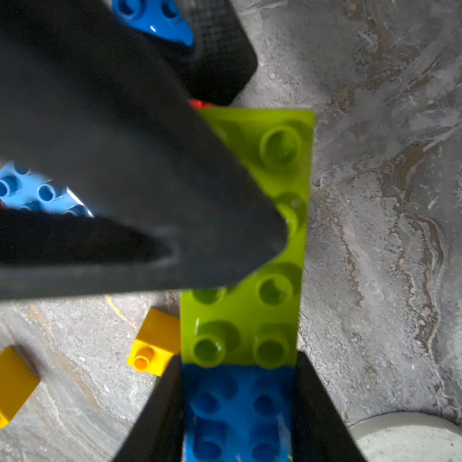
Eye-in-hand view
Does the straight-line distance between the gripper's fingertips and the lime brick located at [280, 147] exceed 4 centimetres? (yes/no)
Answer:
yes
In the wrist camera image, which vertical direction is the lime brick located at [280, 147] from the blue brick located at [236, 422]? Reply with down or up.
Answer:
up
